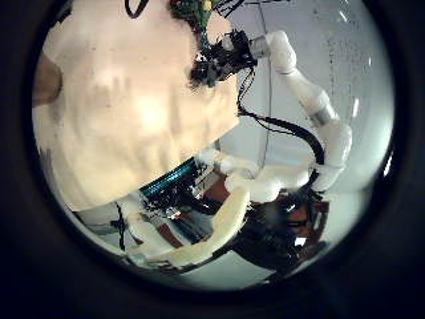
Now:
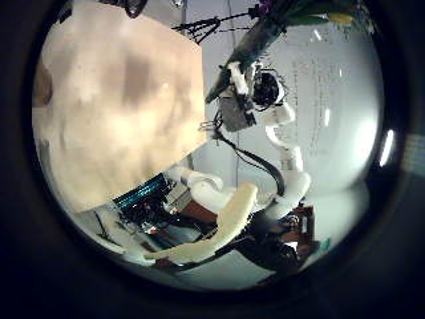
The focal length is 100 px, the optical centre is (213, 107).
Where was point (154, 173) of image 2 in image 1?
[185, 158]
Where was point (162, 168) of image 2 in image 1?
[193, 152]
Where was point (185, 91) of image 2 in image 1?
hidden
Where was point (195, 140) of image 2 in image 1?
[226, 122]
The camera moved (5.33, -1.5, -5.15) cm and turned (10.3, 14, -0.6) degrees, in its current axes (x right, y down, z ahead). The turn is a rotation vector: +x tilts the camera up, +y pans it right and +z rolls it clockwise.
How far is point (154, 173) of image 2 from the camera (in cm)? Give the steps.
In image 1: (185, 158)
Lens distortion: too large to triangulate
Depth ≈ 38.3 cm
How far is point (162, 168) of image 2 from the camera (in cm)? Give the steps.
In image 1: (193, 152)
Lens distortion: too large to triangulate
Depth ≈ 42.9 cm
